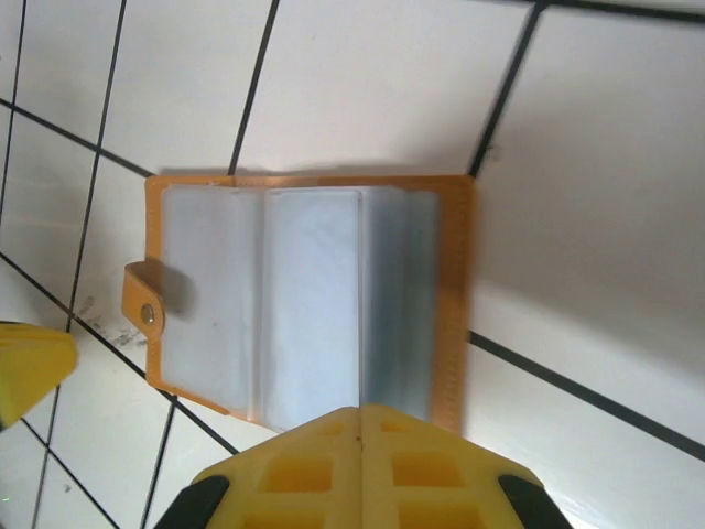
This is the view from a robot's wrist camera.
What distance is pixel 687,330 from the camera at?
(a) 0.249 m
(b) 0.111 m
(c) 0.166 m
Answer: b
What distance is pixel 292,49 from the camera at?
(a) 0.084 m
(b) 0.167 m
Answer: b
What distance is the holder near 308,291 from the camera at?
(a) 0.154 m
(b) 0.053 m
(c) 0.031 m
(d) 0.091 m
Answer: a
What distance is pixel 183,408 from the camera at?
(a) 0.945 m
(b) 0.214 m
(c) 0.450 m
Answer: b
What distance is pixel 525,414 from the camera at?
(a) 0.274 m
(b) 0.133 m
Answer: b
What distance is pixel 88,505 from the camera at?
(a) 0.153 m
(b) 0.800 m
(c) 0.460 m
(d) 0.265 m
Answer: d
